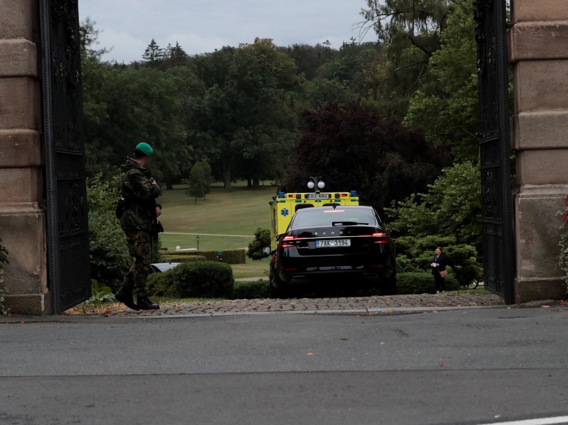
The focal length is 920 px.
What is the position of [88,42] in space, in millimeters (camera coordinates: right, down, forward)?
(-15947, -13886, 75379)

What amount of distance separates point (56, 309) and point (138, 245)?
1222 mm

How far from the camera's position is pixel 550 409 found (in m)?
5.02

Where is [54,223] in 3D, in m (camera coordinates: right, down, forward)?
(-2.59, 0.13, 10.42)

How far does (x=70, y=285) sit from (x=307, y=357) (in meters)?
5.03

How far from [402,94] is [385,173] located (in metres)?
5.07

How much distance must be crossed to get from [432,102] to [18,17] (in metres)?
31.5

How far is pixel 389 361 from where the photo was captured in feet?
21.5

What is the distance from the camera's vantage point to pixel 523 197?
10265mm

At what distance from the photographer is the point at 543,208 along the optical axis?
33.5 feet

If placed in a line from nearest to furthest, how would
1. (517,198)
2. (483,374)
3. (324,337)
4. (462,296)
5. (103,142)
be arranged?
1. (483,374)
2. (324,337)
3. (517,198)
4. (462,296)
5. (103,142)

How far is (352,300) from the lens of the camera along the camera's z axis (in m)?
12.7

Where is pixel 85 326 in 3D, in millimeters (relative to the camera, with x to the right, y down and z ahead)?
(-1952, 1128, 9078)

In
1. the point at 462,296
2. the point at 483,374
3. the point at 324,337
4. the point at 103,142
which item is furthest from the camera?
the point at 103,142

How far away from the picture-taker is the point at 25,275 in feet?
34.1

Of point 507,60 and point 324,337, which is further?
point 507,60

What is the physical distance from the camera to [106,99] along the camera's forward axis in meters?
77.6

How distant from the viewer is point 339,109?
1995 inches

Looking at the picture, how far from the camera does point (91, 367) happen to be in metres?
6.61

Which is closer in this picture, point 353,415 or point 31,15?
point 353,415

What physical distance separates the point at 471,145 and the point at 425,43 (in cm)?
692

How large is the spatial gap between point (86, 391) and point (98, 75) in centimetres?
7057
